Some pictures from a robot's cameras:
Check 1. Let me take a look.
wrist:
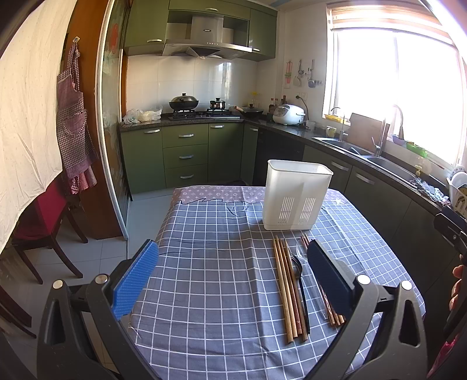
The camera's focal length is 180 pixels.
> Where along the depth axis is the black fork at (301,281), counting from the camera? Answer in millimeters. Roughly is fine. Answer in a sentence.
The black fork at (301,281) lies at roughly 287 mm from the camera.
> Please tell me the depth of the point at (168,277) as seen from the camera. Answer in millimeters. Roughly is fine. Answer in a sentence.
Measured from the camera, the point at (168,277) is 287 mm away.
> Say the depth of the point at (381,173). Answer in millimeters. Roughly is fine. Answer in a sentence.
The distance between the lens and the point at (381,173) is 667 mm.
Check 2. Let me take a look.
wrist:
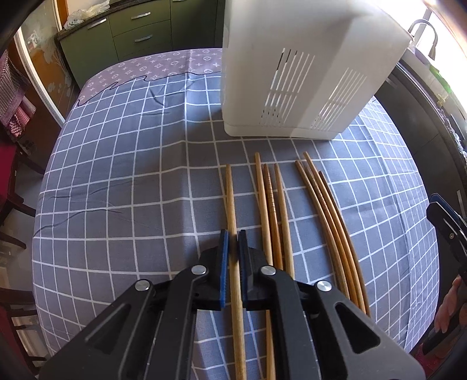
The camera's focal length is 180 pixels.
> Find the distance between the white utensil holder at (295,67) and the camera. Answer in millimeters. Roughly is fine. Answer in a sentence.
Looking through the camera, the white utensil holder at (295,67) is about 93 mm away.
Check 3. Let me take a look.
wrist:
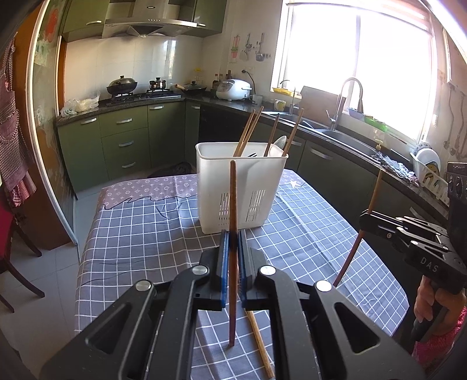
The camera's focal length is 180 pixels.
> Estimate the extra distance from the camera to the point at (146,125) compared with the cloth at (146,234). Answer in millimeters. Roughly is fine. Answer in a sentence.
The offset in depth of the point at (146,125) relative to the cloth at (146,234) is 1149 mm.
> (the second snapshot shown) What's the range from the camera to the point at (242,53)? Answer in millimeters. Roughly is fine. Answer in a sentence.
The point at (242,53) appears at a camera distance of 84 mm.
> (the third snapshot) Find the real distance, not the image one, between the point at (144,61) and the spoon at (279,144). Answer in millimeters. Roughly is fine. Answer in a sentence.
A straight line from the point at (144,61) to the spoon at (279,144) would be 2098 mm long.
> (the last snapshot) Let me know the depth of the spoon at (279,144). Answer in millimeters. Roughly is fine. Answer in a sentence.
The estimated depth of the spoon at (279,144) from the camera is 308 mm.
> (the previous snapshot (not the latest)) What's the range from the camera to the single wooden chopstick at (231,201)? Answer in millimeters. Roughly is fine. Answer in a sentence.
The range from the camera to the single wooden chopstick at (231,201) is 138 mm.
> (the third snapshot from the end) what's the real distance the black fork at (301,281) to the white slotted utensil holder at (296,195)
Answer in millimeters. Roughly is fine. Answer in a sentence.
The distance from the black fork at (301,281) to the white slotted utensil holder at (296,195) is 178 mm.
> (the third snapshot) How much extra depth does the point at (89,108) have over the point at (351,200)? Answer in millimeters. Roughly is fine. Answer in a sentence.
The range offset of the point at (89,108) beyond the point at (351,200) is 391 mm.
